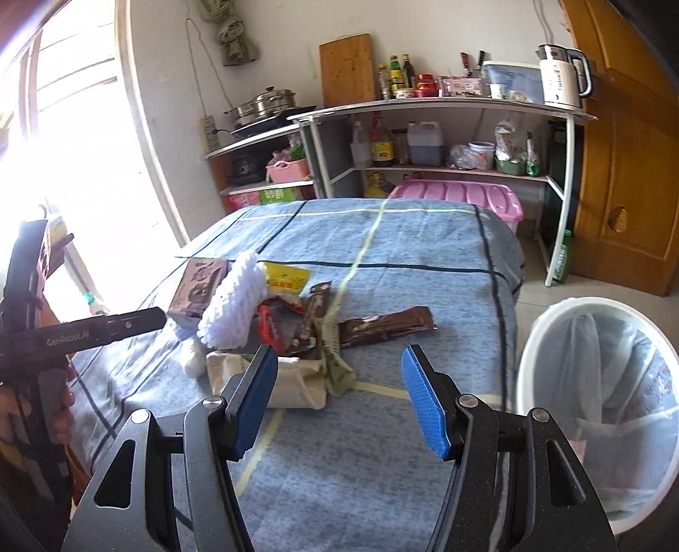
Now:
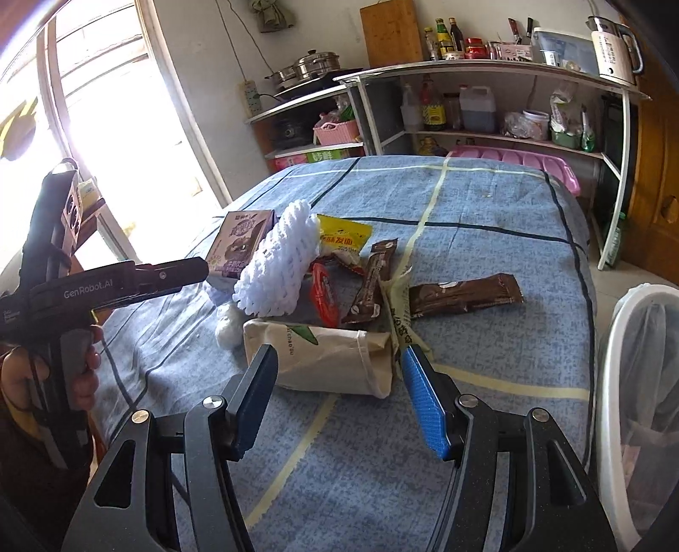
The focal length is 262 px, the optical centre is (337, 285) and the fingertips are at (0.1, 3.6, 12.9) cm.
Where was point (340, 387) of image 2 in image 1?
[283, 402]
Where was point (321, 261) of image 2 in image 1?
[266, 303]
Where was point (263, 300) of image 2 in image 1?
[221, 336]
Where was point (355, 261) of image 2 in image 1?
[296, 302]
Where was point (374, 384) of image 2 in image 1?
[309, 399]
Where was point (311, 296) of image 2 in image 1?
[259, 332]
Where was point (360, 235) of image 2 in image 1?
[299, 279]
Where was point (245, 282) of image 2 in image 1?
[207, 322]
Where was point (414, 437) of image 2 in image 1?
[345, 439]
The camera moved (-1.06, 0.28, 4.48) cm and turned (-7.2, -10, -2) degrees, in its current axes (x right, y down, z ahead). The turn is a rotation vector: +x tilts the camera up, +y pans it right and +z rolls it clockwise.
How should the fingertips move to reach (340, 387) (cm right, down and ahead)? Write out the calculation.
Same point in image 1: (283, 402)
Lens distortion: too large to triangulate
Depth ≈ 13.1 cm
Right of the camera ≈ 0.1 cm
Down from the camera ≈ 5.4 cm
Offset = (right, down, depth) - fingertips = (0.1, 5.4, 13.1) - (0.1, 3.6, 12.9) = (0.0, 1.8, 0.2) cm
Is that point where the fingertips would close? maybe
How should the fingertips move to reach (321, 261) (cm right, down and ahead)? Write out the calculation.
Same point in image 1: (266, 303)
Lens distortion: small
Corrected for the turn = (266, 303) rotated by (7.2, 10, 2) degrees = (313, 268)
Parallax in x = 313 - 321 = -8 px, too small to triangulate
Depth ≈ 21.9 cm
Right of the camera = (x - centre x) · depth / focal length = (321 - 337) · 21.9 / 262 = -1.3 cm
Down from the camera = (y - centre y) · depth / focal length = (261 - 285) · 21.9 / 262 = -2.0 cm
Offset = (right, down, depth) - fingertips = (-1.3, -2.0, 21.9) - (0.1, 3.6, 12.9) = (-1.4, -5.6, 9.0) cm
Is that point where the fingertips would close? no
